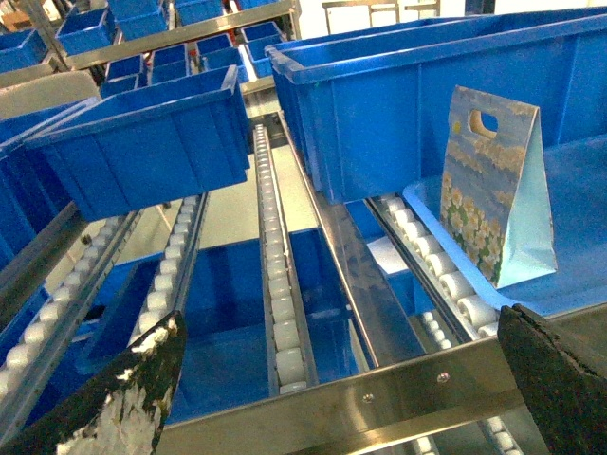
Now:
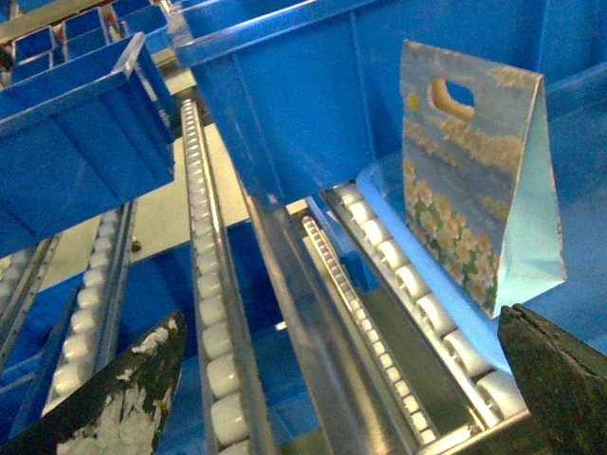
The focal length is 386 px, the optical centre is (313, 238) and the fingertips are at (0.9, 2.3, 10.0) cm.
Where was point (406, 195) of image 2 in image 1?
[442, 202]
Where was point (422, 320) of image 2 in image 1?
[443, 290]
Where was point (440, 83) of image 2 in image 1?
[477, 114]
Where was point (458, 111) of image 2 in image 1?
[487, 133]
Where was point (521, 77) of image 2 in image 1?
[526, 108]
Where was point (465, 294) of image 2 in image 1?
[478, 273]
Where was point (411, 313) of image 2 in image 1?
[434, 286]
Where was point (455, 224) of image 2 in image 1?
[477, 218]
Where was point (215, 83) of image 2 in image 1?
[313, 101]
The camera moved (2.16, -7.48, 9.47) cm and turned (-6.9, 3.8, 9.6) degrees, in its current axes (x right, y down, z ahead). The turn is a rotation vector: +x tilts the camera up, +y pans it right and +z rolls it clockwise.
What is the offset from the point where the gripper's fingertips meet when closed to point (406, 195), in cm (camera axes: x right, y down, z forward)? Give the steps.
In image 1: (442, 202)
Lens distortion: small
With the camera's turn undone = (442, 202) rotated by (6.9, -3.8, -9.6) degrees = (405, 137)
Shift in y = 137 - 195 = -58 px
Pixels from centre = 137 - 238 = -101 px
Depth = (focal length · move down - pixels from centre · move ahead) / shift = (386 · (-7.48) - (-101) · 9.47) / (-58) = (-2887.28 - (-956.47)) / (-58) = -1930.81 / (-58) = 33.3 cm
Right of the camera = (x - centre x) · depth / focal length = (406 - 313) · 33.3 / 386 = 8.0 cm
Down from the camera = (y - centre y) · depth / focal length = (195 - 238) · 33.3 / 386 = -3.7 cm
From the fingertips = (right, down, depth) - fingertips = (8.0, -3.7, 33.3) - (0.9, 2.3, 10.0) = (7.1, -6.0, 23.3) cm
Between the fingers? no
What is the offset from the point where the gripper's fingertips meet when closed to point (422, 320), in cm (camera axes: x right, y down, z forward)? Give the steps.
In image 1: (443, 290)
Lens distortion: small
With the camera's turn undone = (443, 290) rotated by (6.9, -3.8, -9.6) degrees = (417, 223)
Shift in y = 223 - 320 = -97 px
Pixels from centre = 223 - 238 = -15 px
Depth = (focal length · move down - pixels from centre · move ahead) / shift = (386 · (-7.48) - (-15) · 9.47) / (-97) = (-2887.28 - (-142.05)) / (-97) = -2745.23 / (-97) = 28.3 cm
Right of the camera = (x - centre x) · depth / focal length = (422 - 313) · 28.3 / 386 = 8.0 cm
Down from the camera = (y - centre y) · depth / focal length = (320 - 238) · 28.3 / 386 = 6.0 cm
From the fingertips = (right, down, depth) - fingertips = (8.0, 6.0, 28.3) - (0.9, 2.3, 10.0) = (7.1, 3.7, 18.3) cm
Between the fingers? no
